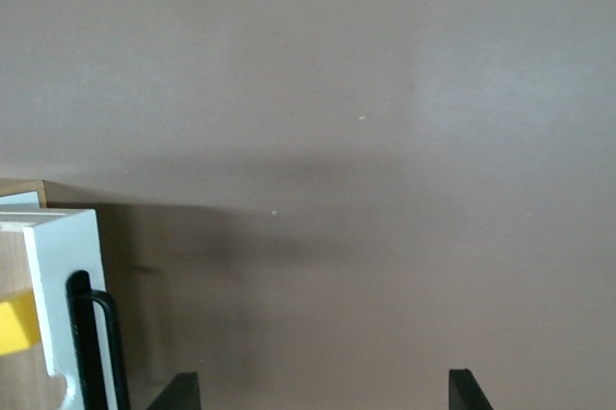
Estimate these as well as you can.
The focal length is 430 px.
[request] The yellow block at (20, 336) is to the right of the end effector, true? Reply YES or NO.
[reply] NO
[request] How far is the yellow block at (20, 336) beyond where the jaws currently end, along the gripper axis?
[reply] about 25.3 cm
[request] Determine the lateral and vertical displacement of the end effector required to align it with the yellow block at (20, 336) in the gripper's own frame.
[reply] 32.1 cm to the left, then 8.3 cm down
